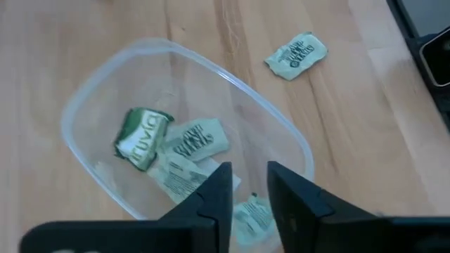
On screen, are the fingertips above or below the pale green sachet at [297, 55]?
Below.
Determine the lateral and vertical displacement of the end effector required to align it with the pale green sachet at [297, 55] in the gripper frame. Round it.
Right by 2 in / up by 2 in.
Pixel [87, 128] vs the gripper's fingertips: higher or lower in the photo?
Higher.
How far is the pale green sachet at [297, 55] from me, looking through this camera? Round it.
8 in.
